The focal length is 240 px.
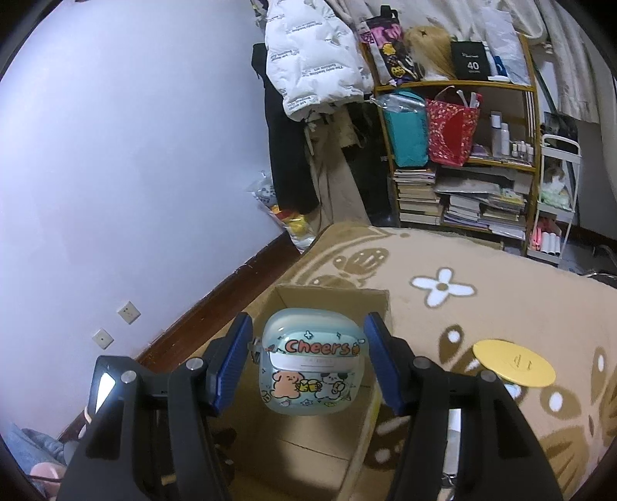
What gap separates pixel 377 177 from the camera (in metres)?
1.107

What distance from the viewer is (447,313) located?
0.300m

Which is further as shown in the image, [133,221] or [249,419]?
[133,221]

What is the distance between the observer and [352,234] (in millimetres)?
571

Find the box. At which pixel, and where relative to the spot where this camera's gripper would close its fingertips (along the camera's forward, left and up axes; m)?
(332, 301), offset (0.145, -0.026, -0.017)

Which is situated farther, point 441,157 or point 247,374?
point 441,157

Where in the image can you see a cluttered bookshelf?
(458,170)

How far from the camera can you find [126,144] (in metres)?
0.671

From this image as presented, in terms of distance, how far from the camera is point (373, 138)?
1.029 m

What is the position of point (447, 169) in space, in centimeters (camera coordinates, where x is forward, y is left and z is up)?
(87.7, -61.5, 38.3)

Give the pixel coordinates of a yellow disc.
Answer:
(513, 362)

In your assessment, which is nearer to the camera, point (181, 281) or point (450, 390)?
point (450, 390)

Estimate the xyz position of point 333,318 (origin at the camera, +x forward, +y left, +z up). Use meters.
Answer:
(0.110, -0.012, -0.030)

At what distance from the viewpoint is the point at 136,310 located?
85.9 centimetres

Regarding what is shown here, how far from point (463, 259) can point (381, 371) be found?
15.52 inches

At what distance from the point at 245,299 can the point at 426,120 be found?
3.895ft

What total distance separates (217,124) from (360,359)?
45.35 inches

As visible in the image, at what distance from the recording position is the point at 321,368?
0.098 m

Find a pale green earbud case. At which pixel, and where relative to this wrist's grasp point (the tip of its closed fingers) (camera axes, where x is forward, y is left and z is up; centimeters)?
(312, 370), offset (-3.2, -0.1, -1.5)

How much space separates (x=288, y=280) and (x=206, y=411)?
44.8 centimetres

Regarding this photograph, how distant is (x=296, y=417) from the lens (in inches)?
9.81
